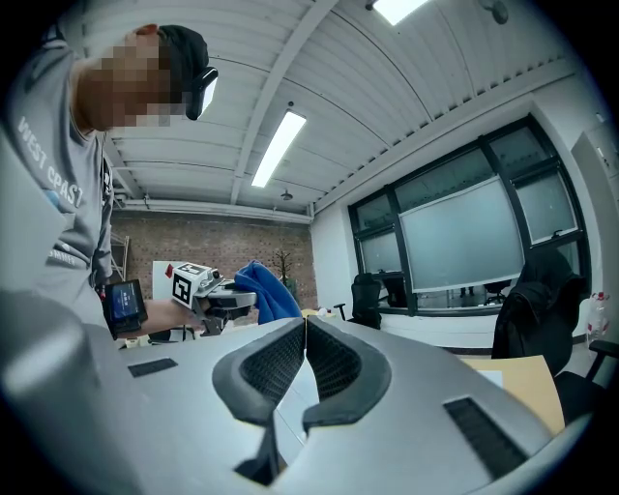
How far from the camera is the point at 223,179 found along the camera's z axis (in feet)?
7.320

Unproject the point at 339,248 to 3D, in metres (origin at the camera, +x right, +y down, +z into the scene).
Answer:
(0.705, 0.066, 2.977)

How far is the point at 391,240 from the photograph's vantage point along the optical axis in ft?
7.825

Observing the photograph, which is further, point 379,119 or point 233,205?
point 233,205

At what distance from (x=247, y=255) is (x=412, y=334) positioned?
10.663ft

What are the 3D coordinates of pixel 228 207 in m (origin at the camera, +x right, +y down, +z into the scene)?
(-1.448, -0.723, 2.519)

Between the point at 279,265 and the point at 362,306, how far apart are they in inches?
75.62

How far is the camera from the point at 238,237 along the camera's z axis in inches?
113.67

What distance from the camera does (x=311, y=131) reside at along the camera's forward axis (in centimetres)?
159.4

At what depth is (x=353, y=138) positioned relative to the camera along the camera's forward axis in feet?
5.637

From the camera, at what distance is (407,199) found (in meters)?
2.177

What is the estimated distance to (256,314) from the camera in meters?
2.741

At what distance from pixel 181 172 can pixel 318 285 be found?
3608 millimetres

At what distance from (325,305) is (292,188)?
107.10 inches

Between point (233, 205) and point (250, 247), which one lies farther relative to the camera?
point (250, 247)

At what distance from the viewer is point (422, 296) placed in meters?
1.907

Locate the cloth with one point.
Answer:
(267, 289)

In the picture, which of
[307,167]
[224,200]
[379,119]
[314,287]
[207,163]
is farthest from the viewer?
[314,287]
